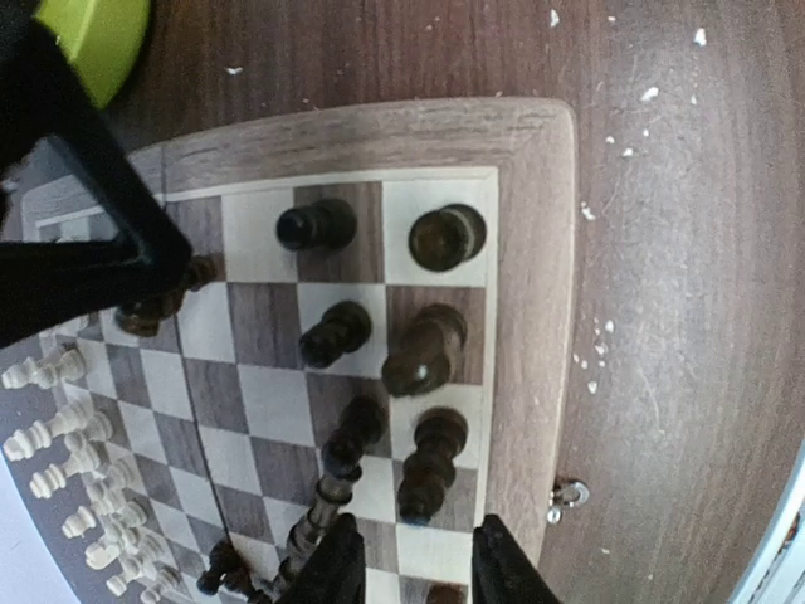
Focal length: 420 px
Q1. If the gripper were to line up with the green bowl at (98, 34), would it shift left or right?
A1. Left

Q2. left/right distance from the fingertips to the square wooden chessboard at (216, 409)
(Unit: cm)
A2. Left by 8.2 centimeters

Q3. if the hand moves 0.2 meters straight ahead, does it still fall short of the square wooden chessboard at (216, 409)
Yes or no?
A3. No

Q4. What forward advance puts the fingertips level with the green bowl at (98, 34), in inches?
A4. Approx. 3.3 inches

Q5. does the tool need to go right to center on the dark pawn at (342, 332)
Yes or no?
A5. No

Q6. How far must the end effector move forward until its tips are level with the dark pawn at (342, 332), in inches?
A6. Approx. 1.5 inches

